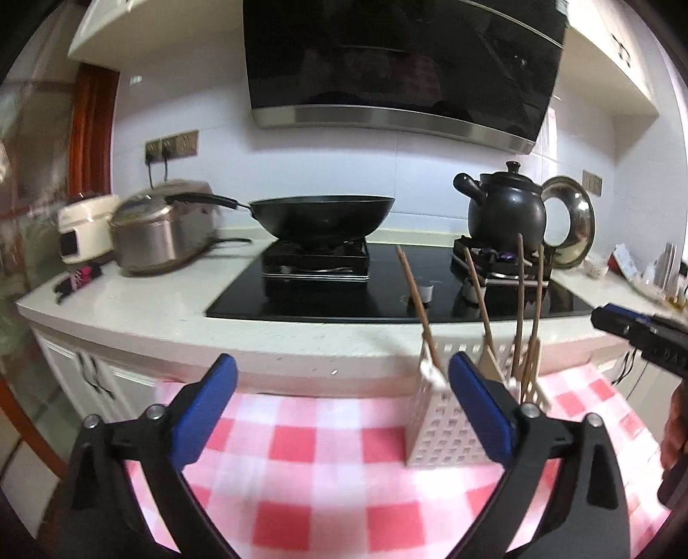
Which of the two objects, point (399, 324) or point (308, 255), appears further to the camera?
point (308, 255)

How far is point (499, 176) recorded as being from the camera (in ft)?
1.614

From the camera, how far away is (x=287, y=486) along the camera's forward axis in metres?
0.222

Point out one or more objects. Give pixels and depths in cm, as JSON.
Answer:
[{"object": "white holder", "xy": [447, 430], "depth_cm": 21.3}, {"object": "checkered desk", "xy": [301, 473], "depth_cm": 24.1}]

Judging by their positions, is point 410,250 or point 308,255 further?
point 410,250

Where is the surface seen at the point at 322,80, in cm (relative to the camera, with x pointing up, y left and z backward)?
(53.2, 5.4, -54.7)

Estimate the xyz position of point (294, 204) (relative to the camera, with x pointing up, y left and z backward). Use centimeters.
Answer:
(13.0, 8.0, -41.9)

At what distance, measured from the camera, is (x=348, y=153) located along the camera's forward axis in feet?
2.502

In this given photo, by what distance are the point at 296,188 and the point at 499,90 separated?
0.716 metres

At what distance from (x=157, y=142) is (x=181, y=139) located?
12.1 centimetres

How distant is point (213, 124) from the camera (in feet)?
2.319

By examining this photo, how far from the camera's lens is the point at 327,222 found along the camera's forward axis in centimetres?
45.2

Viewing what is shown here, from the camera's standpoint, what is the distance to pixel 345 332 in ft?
1.166

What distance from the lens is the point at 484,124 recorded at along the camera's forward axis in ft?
2.011

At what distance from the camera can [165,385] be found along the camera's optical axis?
34.5cm

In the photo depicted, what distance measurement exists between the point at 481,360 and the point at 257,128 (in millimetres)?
864

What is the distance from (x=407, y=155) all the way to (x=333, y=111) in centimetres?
27.9

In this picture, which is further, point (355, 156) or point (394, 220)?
point (394, 220)
